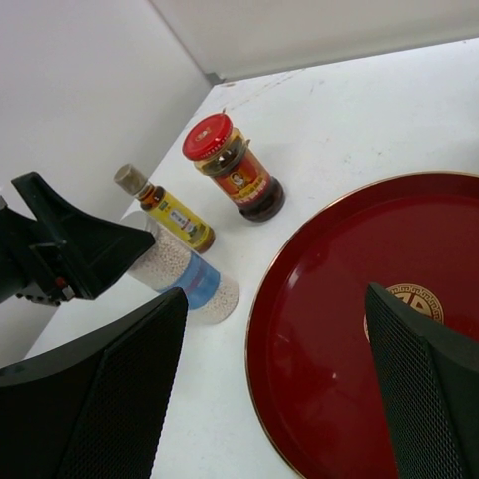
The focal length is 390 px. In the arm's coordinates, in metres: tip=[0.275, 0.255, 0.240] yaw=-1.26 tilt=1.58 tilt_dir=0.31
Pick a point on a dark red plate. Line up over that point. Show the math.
Dark red plate: pixel (471, 249)
Spot straight below the gripper: (423, 431)
Offset right in the picture: about 0.078 m
Offset up in the picture: about 0.140 m
Picture right, in the arm's axes = (cos(yaw), sin(yaw)) = (cos(-1.26), sin(-1.26)) = (0.306, -0.952)
Picture up, in the arm's axes = (-sin(yaw), cos(yaw)) = (0.952, 0.306)
Move = offset right * picture right + offset up * picture up = 0.078 * (0.306, -0.952) + 0.140 * (0.952, 0.306) = (0.157, -0.031) m
Goal = tip + move = (0.275, 0.255) + (0.157, -0.031) = (0.432, 0.224) m
Distance to move = sqrt(0.157^2 + (-0.031)^2) = 0.160 m
Lined up before moving (within 0.02 m)? 0.160 >= 0.02, so no
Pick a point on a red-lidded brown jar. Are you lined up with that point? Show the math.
Red-lidded brown jar: pixel (219, 150)
Spot straight below the gripper: (423, 431)
Offset right in the picture: about -0.123 m
Offset up in the picture: about 0.270 m
Picture right, in the arm's axes = (cos(yaw), sin(yaw)) = (cos(-1.26), sin(-1.26)) = (0.306, -0.952)
Picture up, in the arm's axes = (-sin(yaw), cos(yaw)) = (0.952, 0.306)
Move = offset right * picture right + offset up * picture up = -0.123 * (0.306, -0.952) + 0.270 * (0.952, 0.306) = (0.219, 0.200) m
Goal = tip + move = (0.275, 0.255) + (0.219, 0.200) = (0.494, 0.455) m
Distance to move = sqrt(0.219^2 + 0.200^2) = 0.297 m
Lined up (within 0.02 m)? 0.297 >= 0.02, so no
